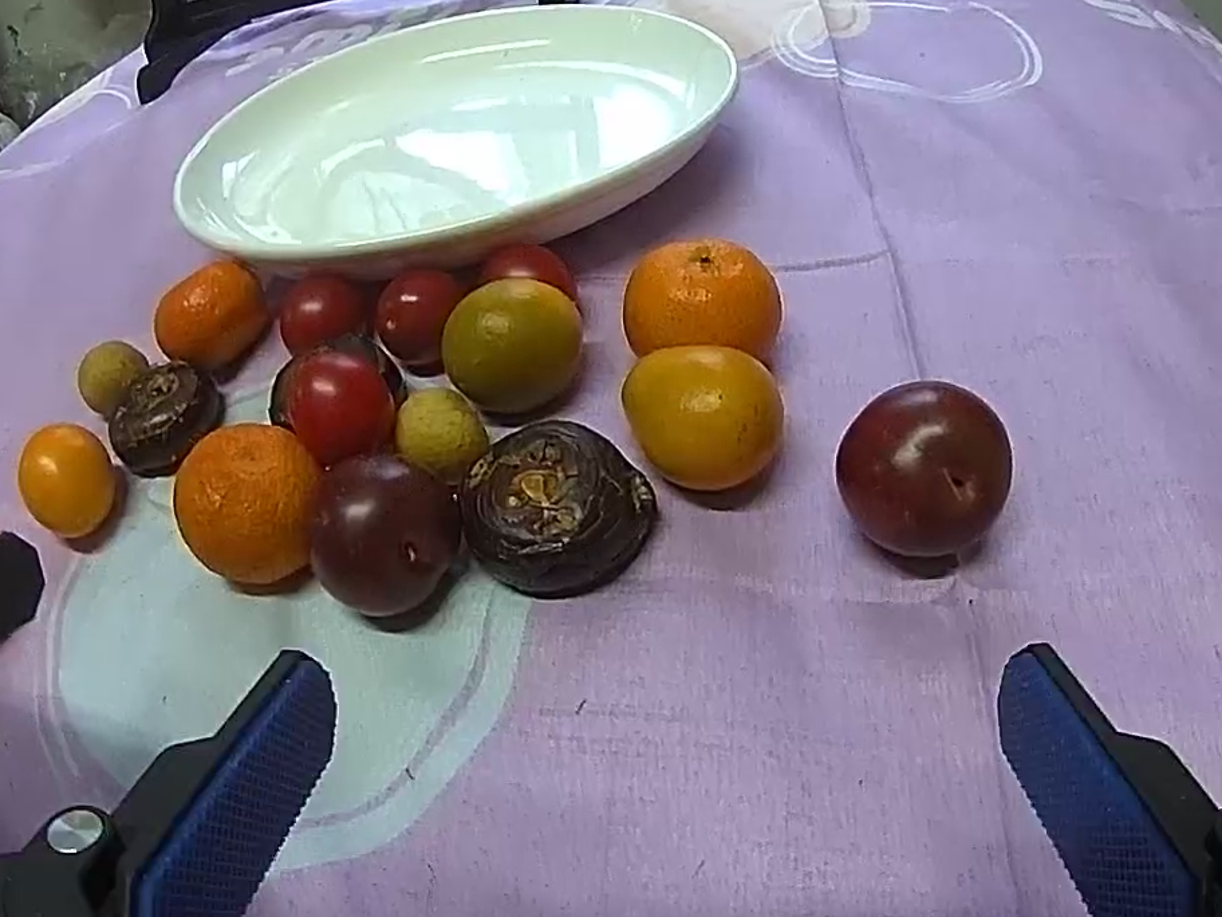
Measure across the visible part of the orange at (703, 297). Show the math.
True span ≈ 4.4 cm
Opposite edges: (623, 297), (780, 298)
Span in pixels = sqrt((780 - 623)^2 + (298 - 297)^2) = 157 px
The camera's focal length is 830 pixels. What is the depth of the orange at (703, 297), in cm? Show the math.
Depth = focal length * true span / span in pixels = 830 * 4.4 / 157 = 23.3 cm
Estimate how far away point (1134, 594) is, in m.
0.174
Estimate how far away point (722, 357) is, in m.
0.203
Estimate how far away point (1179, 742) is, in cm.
14.6
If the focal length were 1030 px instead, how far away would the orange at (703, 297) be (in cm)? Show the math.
Depth = focal length * true span / span in pixels = 1030 * 4.4 / 157 = 28.9 cm
